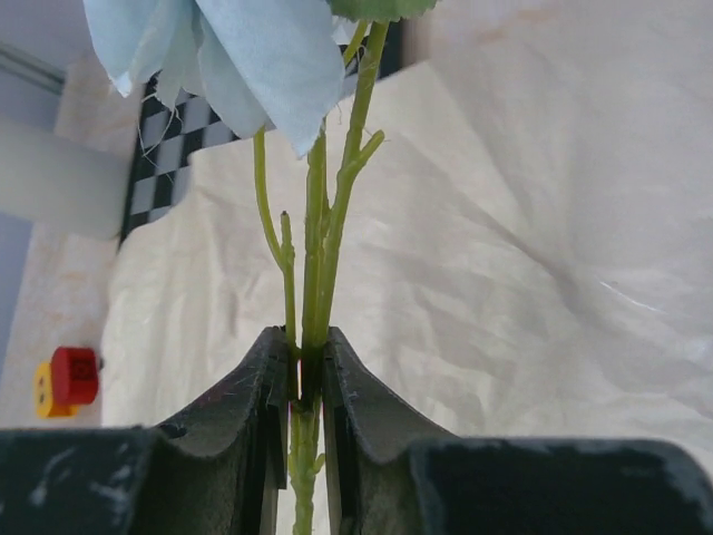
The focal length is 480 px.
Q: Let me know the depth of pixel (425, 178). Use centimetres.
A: roughly 30.0 centimetres
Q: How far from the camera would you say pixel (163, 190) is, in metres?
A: roughly 0.449 metres
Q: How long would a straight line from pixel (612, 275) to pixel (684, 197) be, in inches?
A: roughly 1.9 inches
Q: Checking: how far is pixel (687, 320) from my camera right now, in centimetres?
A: roughly 22.7 centimetres
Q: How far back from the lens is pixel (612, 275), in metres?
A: roughly 0.247 metres
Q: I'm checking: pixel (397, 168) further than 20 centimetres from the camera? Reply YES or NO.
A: YES
